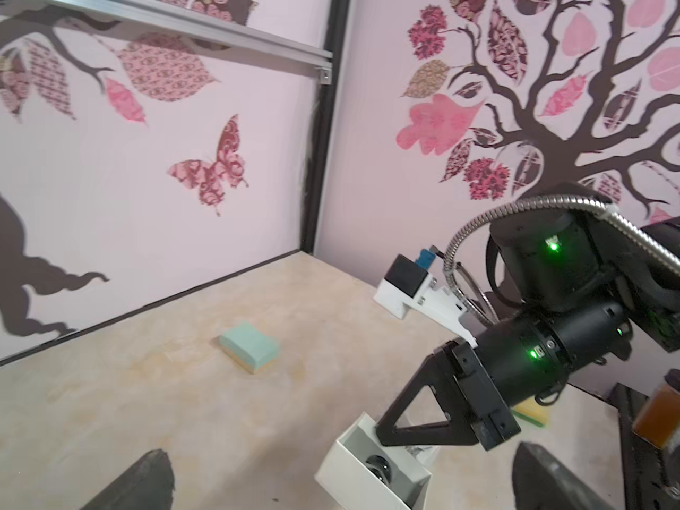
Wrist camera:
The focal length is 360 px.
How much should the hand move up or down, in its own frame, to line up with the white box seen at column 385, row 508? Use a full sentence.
Relative to where the jaws point in the wrist view, the white box seen at column 385, row 508 is 147 millimeters down.

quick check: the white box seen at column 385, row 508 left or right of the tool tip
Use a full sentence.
With respect to the fingers, the white box seen at column 385, row 508 is located on the right.

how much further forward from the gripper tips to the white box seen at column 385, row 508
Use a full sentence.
Along the gripper's pointing direction, the white box seen at column 385, row 508 lies ahead of the fingertips by 78 millimeters.

